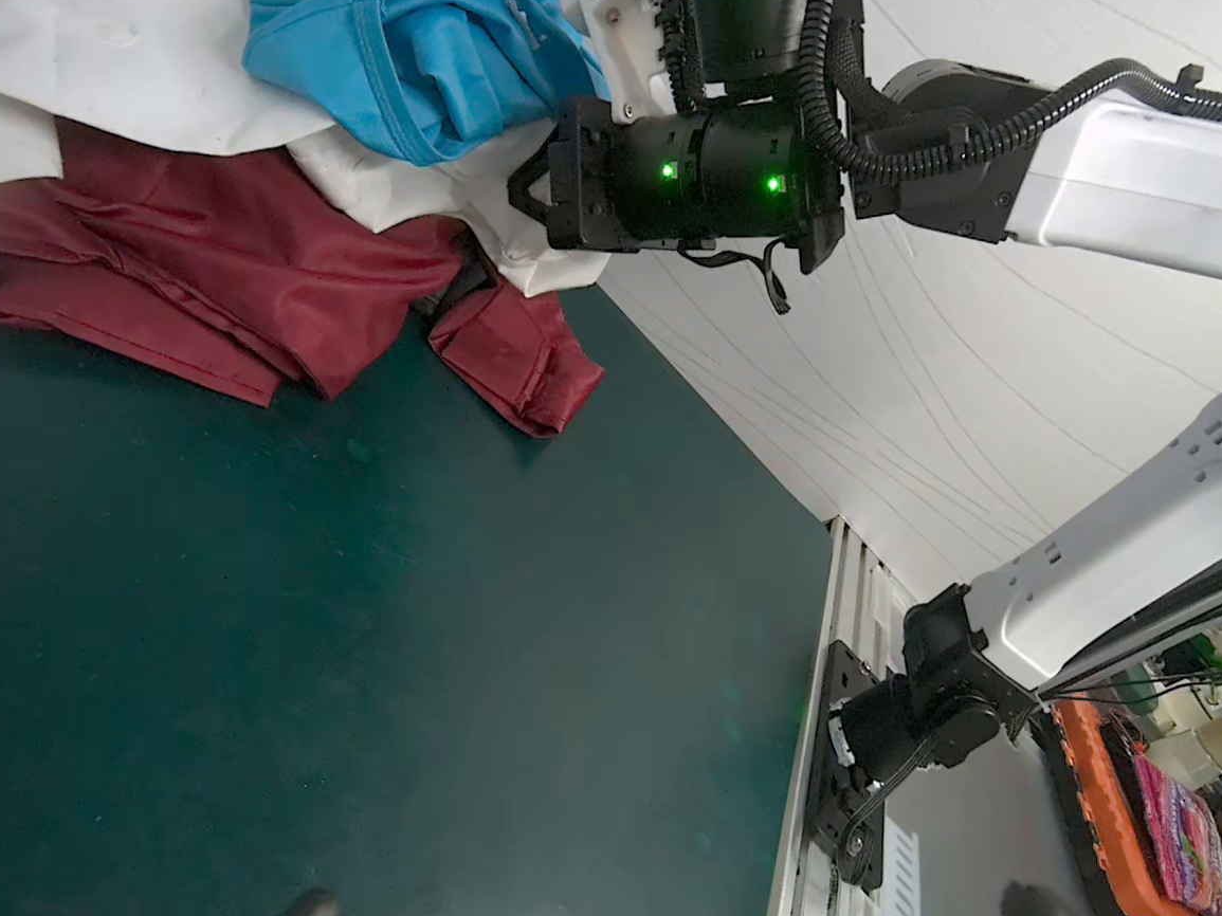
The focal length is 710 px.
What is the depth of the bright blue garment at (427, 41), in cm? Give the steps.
Real span ≈ 16.5 cm
Edge pixels: (248, 41), (584, 41)
Apparent span = 584 - 248 = 336 px
Distance from the camera = focal length × real span / apparent span = 710 × 16.5 / 336 = 34.9 cm
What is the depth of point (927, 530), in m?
0.80
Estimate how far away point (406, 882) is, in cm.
29.1
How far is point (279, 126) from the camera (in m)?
0.35
